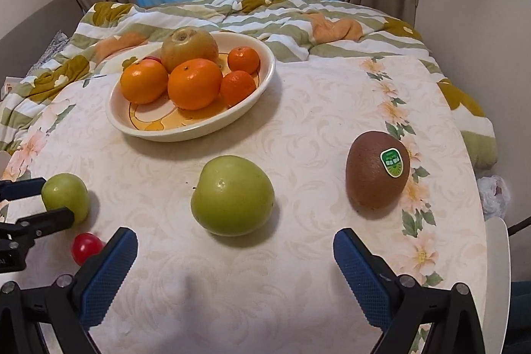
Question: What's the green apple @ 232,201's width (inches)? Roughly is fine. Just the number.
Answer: 2

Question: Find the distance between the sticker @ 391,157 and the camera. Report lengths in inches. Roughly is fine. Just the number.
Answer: 5

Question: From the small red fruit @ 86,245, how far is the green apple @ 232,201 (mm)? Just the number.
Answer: 127

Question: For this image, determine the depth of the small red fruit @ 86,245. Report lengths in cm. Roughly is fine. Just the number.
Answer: 15

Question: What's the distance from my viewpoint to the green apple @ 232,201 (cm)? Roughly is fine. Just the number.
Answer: 14

